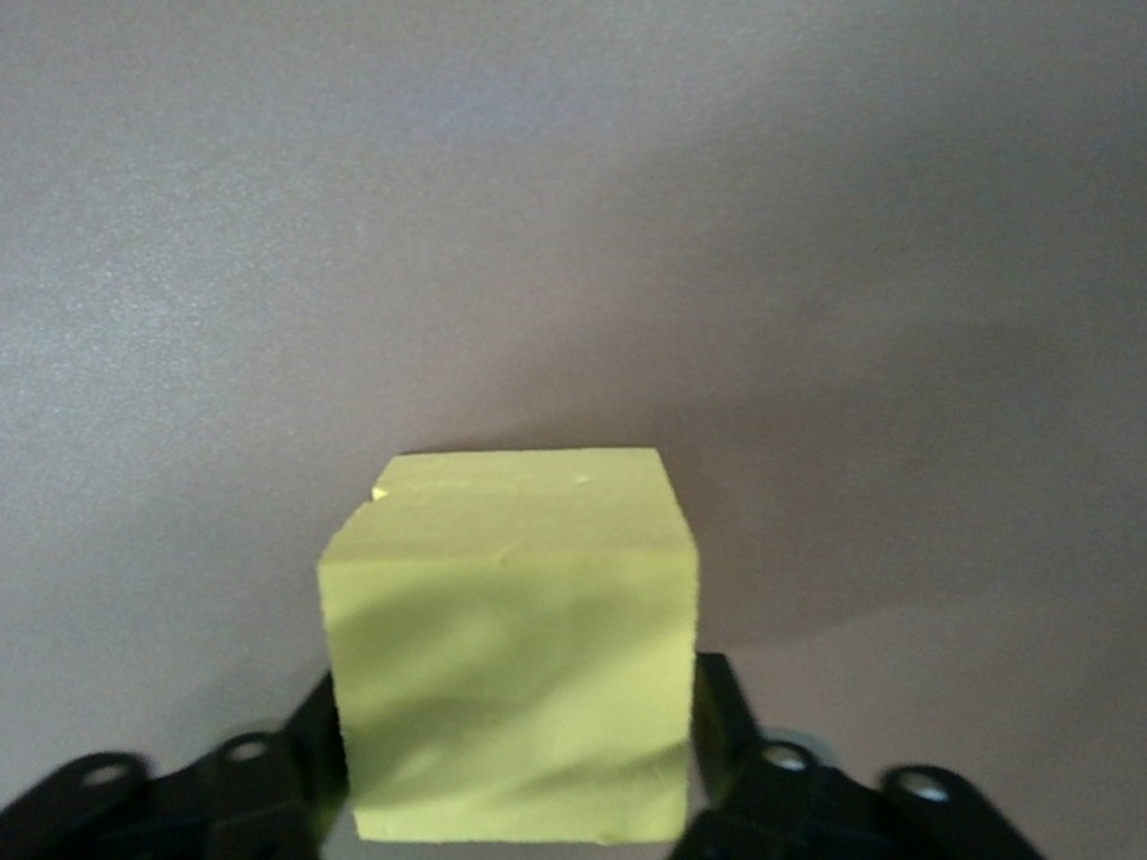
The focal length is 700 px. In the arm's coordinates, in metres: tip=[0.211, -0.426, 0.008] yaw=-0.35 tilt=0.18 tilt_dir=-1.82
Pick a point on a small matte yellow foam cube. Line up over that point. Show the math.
Small matte yellow foam cube: pixel (508, 590)
Going straight down, the gripper lands at: (535, 700)
Offset right in the image ≈ 0.000 m
Offset up in the image ≈ 0.051 m
Image right, in the arm's axes = (cos(yaw), sin(yaw)) = (cos(-0.35), sin(-0.35)) = (0.939, -0.343)
Image up, in the arm's axes = (-sin(yaw), cos(yaw)) = (0.343, 0.939)
Move = offset right × image right + offset up × image up = 0.000 × (0.939, -0.343) + 0.051 × (0.343, 0.939) = (0.017, 0.048) m
New position = tip + move = (0.211, -0.426) + (0.017, 0.048) = (0.228, -0.378) m
Distance to move = √(0.017² + 0.048²) = 0.051 m
Lined up before moving (within 0.02 m)? 0.051 ≥ 0.02, so no
